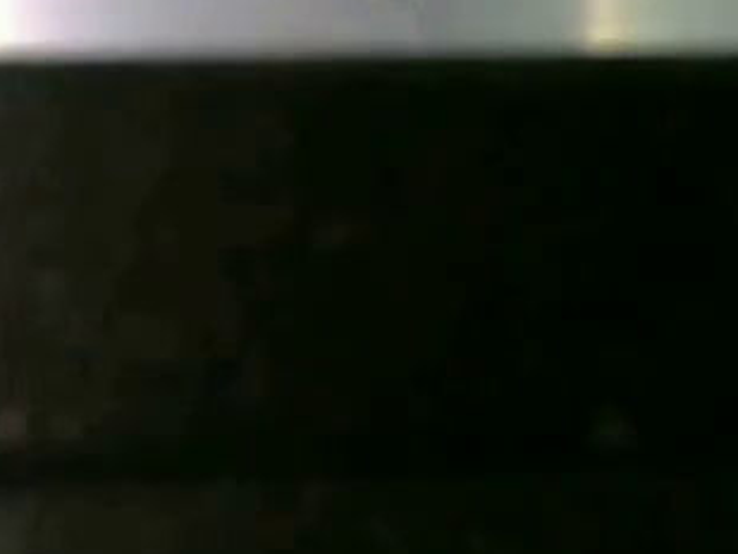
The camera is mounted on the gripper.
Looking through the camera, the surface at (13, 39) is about 18 cm away.
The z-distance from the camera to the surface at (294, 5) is 19 cm.
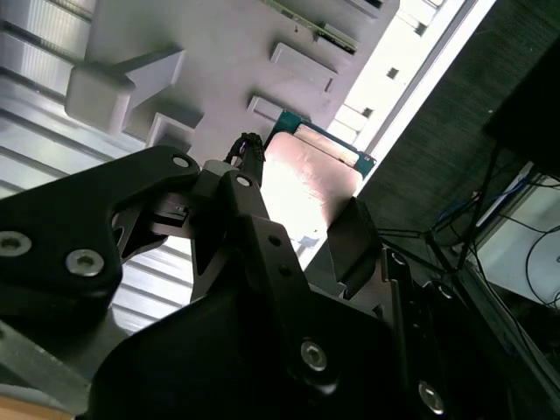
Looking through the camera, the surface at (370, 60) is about 30 cm away.
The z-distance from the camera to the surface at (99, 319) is 7 cm.
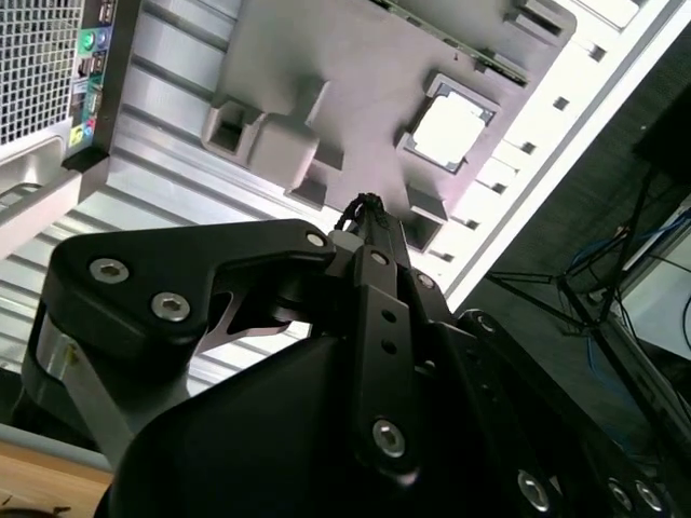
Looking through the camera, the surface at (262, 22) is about 30 cm away.
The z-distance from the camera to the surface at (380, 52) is 31 cm.
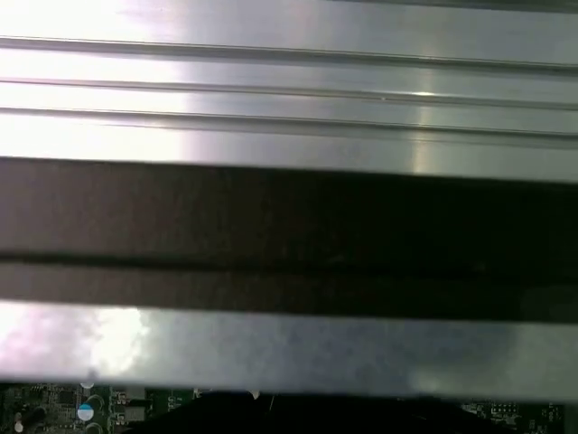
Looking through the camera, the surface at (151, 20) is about 19 cm away.
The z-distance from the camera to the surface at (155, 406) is 18 cm.
